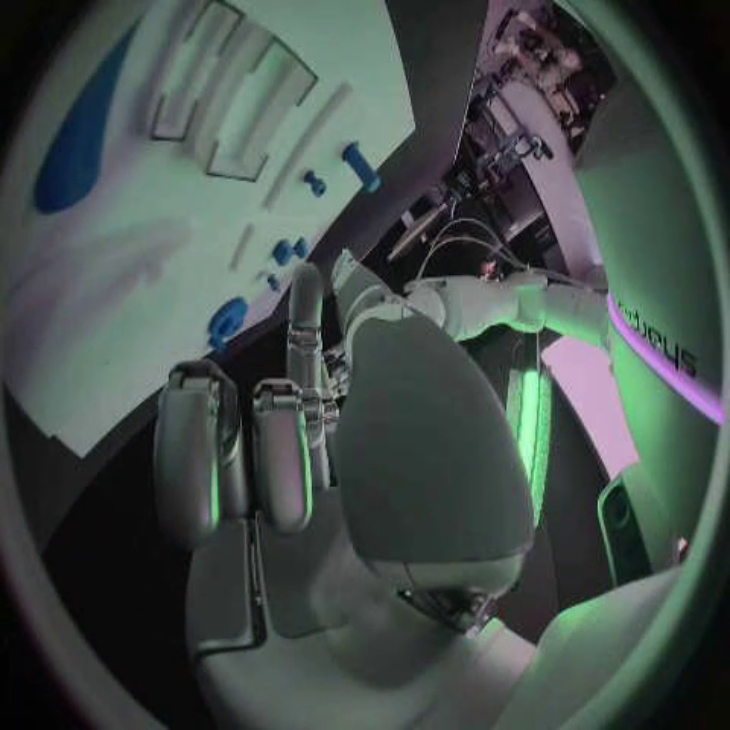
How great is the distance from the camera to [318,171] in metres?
0.16

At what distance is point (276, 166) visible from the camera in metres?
0.12

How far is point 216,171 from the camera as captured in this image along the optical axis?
0.07m

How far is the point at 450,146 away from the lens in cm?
34.2

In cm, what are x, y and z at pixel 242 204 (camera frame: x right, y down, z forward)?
(-9.4, -10.3, 12.9)

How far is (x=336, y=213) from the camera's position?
278 mm

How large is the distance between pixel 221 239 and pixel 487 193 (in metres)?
0.73

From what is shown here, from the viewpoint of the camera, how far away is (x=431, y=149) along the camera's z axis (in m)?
0.30

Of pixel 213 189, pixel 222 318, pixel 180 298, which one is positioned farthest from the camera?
pixel 222 318

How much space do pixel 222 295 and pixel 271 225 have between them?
0.09 meters

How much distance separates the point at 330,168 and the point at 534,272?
49.3 centimetres

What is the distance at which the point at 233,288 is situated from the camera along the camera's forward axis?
216mm

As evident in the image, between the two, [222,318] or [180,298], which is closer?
[180,298]

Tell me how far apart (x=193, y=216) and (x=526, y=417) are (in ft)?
2.37

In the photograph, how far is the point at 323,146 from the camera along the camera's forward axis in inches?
5.34

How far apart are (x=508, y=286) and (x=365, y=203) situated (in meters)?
0.37

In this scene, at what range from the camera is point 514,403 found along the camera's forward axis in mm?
504

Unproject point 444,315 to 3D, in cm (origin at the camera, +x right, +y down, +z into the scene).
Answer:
(16.9, -7.8, 38.0)

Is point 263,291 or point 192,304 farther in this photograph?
point 263,291

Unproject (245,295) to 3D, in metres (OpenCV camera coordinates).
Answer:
(-0.162, -0.079, 0.259)

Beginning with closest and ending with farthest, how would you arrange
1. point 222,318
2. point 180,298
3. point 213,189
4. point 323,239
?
point 213,189 < point 180,298 < point 222,318 < point 323,239

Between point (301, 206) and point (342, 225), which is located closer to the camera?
point (301, 206)
